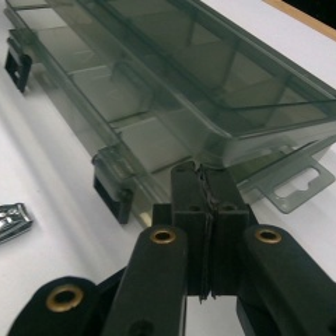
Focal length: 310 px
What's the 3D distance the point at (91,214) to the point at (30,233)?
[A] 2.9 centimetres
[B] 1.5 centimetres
[A]
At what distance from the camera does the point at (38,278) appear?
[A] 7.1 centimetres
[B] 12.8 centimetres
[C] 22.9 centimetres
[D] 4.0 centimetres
[B]
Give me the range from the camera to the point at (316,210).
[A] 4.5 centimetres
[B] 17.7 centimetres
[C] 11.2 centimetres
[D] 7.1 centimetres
[B]
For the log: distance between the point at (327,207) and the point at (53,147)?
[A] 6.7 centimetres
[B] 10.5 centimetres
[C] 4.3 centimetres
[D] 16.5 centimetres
[D]
